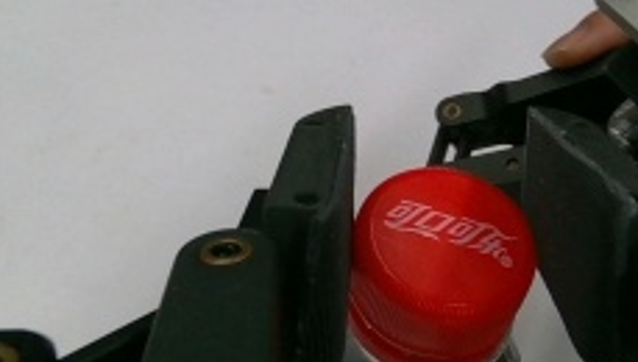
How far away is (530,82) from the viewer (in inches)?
6.34

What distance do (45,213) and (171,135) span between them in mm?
71

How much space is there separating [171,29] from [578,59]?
0.282 meters

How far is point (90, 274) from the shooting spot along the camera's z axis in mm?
285

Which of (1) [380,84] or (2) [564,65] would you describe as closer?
(2) [564,65]

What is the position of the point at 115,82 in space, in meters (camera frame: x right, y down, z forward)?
(-0.112, -0.056, 0.350)

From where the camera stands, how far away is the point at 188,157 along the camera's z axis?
0.326 metres

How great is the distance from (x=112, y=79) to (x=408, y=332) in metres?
0.291

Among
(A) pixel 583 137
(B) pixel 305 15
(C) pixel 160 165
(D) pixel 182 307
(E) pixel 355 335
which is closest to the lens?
(D) pixel 182 307

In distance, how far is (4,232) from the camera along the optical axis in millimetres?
292

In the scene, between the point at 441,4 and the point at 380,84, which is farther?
the point at 441,4

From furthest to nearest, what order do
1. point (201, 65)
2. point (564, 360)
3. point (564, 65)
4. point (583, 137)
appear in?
1. point (201, 65)
2. point (564, 360)
3. point (564, 65)
4. point (583, 137)

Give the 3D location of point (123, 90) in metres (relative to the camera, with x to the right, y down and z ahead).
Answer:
(-0.106, -0.051, 0.347)

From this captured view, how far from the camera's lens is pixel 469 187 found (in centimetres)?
10.8

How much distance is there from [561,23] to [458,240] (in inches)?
14.79

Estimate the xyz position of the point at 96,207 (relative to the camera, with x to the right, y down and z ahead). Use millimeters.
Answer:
(-105, 12, 304)

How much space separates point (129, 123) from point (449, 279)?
0.267 metres

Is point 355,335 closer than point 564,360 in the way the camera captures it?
Yes

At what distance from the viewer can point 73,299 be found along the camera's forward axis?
0.277 m

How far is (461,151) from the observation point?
178 millimetres

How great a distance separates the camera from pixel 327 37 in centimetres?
38.9

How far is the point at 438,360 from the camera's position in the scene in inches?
4.19
